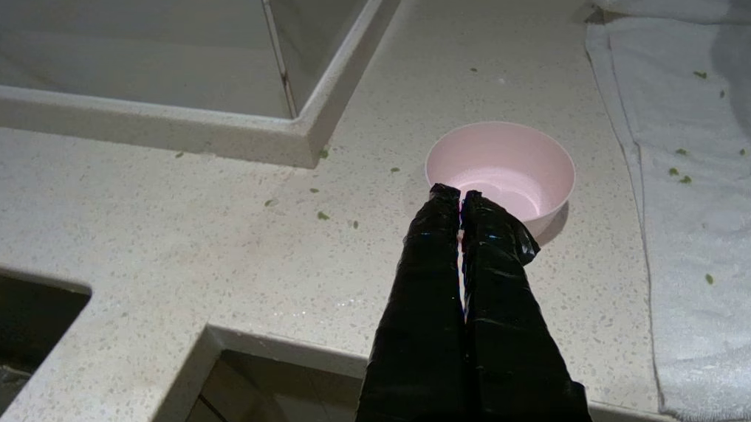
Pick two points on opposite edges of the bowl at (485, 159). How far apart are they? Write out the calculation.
True size ≈ 12.4 cm
Edges: (441, 138), (567, 198)
Size in pixels = √((567 - 441)² + (198 - 138)²) = 140 px
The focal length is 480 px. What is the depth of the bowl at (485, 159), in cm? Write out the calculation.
Depth = focal length · true size / size in pixels = 480 · 12.4 / 140 = 42.5 cm
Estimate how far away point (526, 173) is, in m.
0.43
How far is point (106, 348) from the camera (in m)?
0.34
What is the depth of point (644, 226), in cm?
38.5
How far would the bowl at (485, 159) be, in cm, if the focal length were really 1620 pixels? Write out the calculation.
Depth = focal length · true size / size in pixels = 1620 · 12.4 / 140 = 143.5 cm
